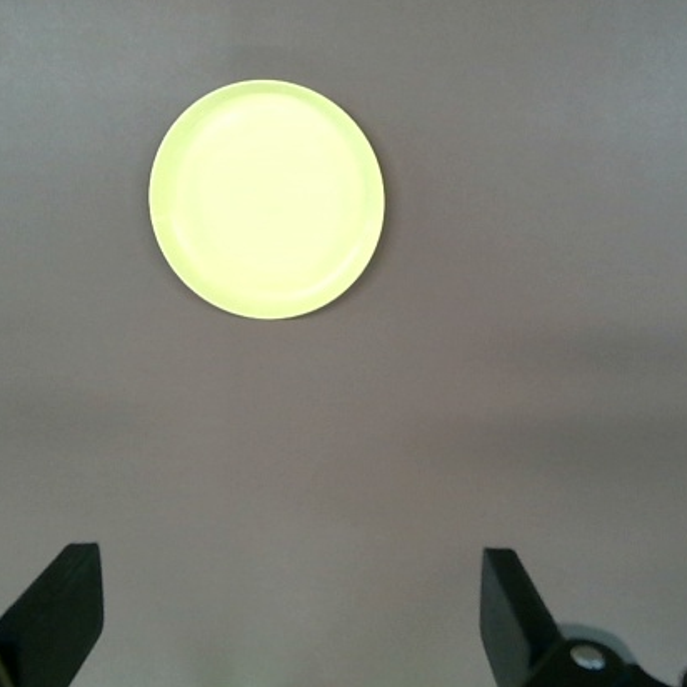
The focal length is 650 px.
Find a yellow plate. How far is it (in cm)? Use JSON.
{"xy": [267, 199], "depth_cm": 51.2}
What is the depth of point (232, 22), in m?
0.486
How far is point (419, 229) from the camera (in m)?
0.519
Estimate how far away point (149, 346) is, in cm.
54.9
